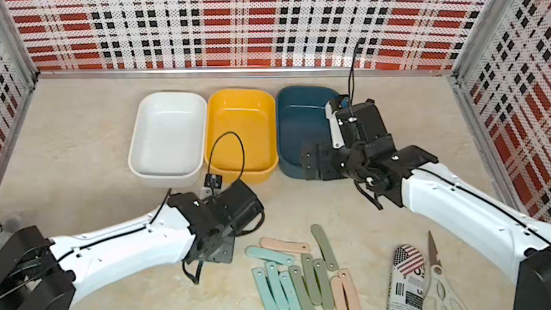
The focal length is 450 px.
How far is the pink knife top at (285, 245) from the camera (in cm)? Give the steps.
Real size ≈ 10.5 cm
Edges: (259, 241), (311, 249)
Apparent size = sqrt((311 - 259)^2 + (249 - 241)^2) = 53 px
Distance = focal length * real size / apparent size = 450 * 10.5 / 53 = 89.2 cm
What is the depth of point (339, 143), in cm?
72.6
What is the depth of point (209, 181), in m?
0.790
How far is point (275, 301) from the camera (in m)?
0.849
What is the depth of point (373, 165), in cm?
64.6
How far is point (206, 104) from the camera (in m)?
1.086
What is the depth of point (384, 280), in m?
0.882
